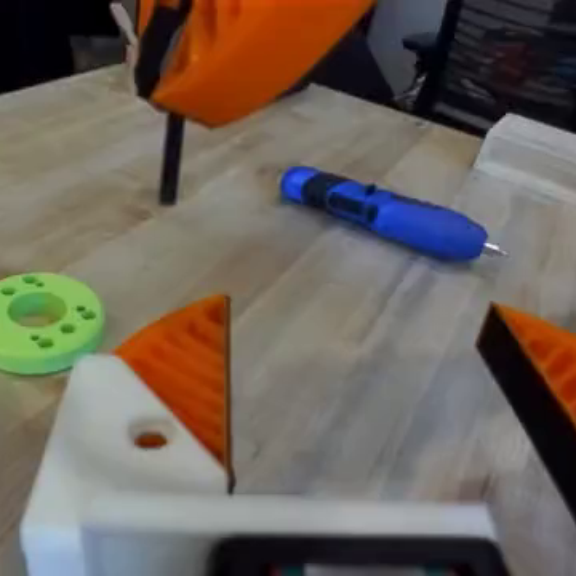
- width of the blue screwdriver? Round it.
- About 2 in, judging by the image.
- Please compute the straight-line distance between the blue screwdriver at (384, 212) and the green disc at (37, 320). Round it.
- They're about 13 in apart.
- Hey, which is nearer the camera, the green disc or the blue screwdriver?
- Pretty sure it's the green disc.
